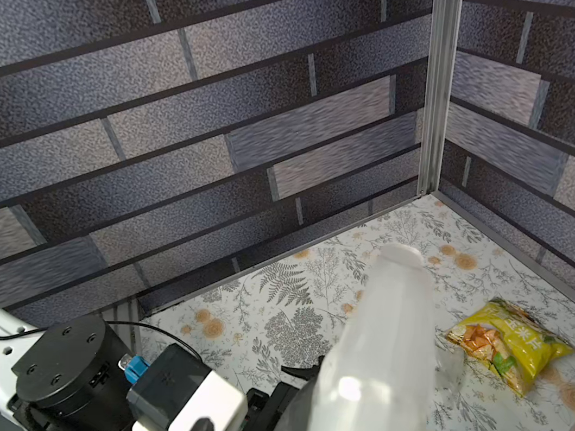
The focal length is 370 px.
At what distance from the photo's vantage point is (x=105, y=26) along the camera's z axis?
1.667 feet

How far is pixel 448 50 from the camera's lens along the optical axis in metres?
0.728

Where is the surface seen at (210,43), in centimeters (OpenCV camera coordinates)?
(-11.9, -24.7, 57.1)

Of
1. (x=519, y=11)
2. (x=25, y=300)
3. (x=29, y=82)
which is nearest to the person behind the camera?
(x=29, y=82)

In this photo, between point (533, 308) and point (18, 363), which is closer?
point (18, 363)

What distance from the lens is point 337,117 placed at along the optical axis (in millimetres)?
732

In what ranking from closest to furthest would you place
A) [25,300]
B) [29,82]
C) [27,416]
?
[27,416] < [29,82] < [25,300]

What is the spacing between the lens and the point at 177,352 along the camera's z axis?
0.564 ft

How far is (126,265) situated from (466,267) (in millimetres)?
654

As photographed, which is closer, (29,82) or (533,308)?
(29,82)

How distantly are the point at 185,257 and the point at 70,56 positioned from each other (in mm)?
387

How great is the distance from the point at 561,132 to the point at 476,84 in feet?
0.579

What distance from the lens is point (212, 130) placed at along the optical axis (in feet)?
2.099

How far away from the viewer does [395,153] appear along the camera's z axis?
0.844 m

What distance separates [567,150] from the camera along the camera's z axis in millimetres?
591

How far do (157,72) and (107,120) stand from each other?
4.12 inches

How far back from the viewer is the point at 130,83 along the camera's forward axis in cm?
55.5

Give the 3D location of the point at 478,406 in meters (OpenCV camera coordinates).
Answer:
(0.269, 0.252, 0.510)

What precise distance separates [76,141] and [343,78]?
470 millimetres

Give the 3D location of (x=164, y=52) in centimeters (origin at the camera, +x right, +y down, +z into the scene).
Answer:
(-18.4, -22.7, 55.2)

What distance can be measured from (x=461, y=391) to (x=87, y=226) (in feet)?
2.150

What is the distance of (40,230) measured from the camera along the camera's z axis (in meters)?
0.609

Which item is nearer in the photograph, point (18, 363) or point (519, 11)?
point (18, 363)
